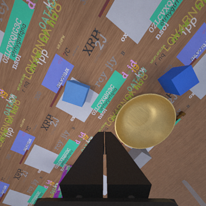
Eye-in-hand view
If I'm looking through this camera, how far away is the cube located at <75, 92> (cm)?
~23.0 centimeters
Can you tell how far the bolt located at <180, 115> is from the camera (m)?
~0.311 meters
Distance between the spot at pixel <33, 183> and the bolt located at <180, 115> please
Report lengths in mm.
~703 millimeters
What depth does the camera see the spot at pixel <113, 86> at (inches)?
~11.3 inches
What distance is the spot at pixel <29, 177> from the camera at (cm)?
~39.0 centimeters
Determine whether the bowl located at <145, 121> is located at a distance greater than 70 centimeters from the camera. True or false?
False
